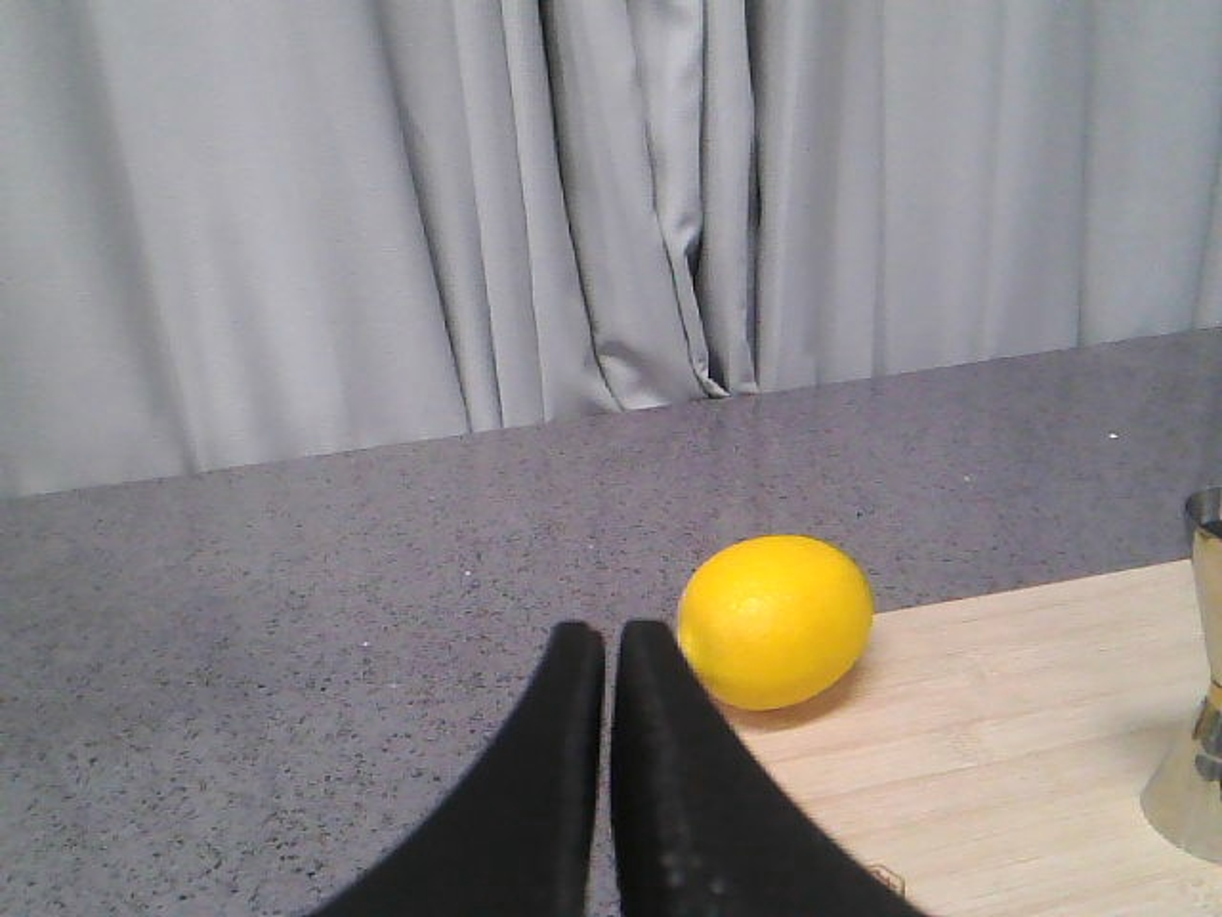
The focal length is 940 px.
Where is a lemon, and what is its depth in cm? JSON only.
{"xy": [778, 610], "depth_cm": 35.6}
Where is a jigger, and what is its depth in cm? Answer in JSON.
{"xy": [1180, 797], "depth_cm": 32.9}
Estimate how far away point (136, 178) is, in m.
0.621
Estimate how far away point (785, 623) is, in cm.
35.4
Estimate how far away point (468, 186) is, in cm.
66.0
